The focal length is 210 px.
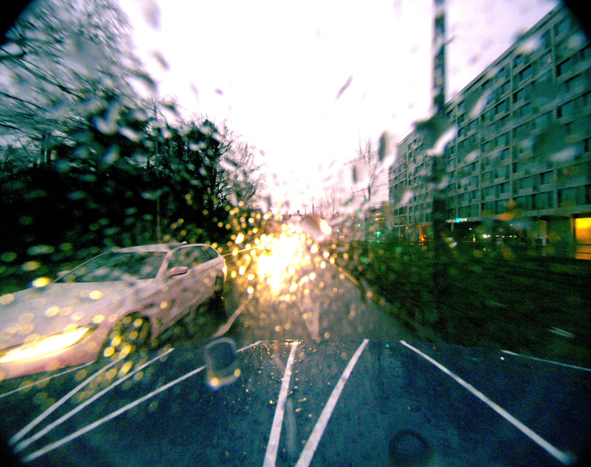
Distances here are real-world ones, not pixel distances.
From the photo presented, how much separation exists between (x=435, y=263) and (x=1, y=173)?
79.5 feet

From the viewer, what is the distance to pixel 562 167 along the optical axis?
90.2ft

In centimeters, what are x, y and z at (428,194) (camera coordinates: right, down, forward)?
(3592, -1123, 5678)

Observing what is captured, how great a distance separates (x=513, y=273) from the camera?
7.65 meters

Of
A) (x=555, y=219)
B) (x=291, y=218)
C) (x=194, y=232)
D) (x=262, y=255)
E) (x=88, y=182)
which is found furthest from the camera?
(x=291, y=218)

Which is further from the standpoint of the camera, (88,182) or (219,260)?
(88,182)

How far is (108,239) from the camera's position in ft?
31.6

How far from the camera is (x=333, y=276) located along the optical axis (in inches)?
324

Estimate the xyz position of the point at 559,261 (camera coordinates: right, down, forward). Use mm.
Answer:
(14687, 1423, 11578)

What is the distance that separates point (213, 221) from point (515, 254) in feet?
89.0

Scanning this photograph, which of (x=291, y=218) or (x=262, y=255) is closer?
(x=262, y=255)

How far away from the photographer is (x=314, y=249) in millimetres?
22414

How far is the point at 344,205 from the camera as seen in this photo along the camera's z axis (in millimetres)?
19638

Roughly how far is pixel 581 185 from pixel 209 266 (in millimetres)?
43304

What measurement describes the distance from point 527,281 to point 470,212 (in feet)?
153

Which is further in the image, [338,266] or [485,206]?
[485,206]

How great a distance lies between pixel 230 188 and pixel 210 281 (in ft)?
90.5

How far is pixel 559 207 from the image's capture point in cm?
2813

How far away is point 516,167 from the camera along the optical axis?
1337 inches

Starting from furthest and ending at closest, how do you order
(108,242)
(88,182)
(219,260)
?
(108,242) > (88,182) > (219,260)

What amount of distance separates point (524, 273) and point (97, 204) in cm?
1768

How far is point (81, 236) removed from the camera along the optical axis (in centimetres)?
860

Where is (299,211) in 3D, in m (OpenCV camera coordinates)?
(0.81, -6.49, 54.96)
